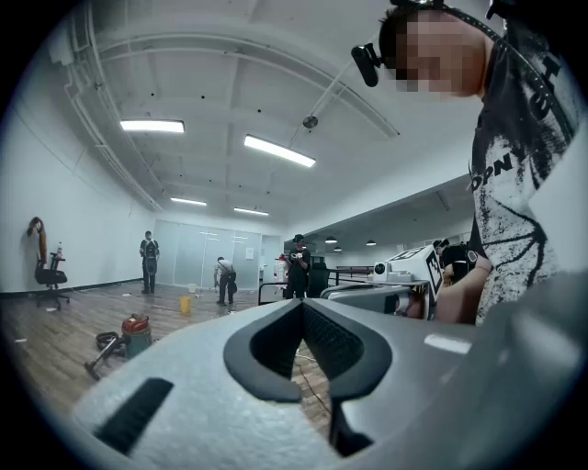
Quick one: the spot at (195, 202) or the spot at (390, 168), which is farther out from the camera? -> the spot at (195, 202)
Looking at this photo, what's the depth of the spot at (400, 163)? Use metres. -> 2.14 m
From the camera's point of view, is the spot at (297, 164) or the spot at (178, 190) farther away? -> the spot at (178, 190)
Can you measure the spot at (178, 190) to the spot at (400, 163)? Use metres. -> 6.98 m
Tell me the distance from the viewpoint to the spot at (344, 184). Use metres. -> 3.48 m
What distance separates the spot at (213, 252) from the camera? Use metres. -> 4.97 m
